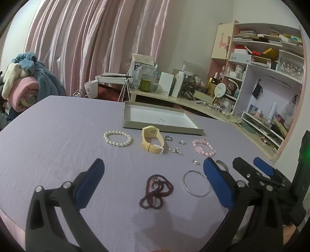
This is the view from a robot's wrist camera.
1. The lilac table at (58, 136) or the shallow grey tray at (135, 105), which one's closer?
The lilac table
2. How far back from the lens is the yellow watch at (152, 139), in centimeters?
34 cm
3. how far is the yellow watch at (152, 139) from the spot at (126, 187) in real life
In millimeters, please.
175 mm
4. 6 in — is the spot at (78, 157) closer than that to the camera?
No
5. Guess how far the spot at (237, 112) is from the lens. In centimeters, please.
94 cm
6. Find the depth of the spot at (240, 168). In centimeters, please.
12 cm
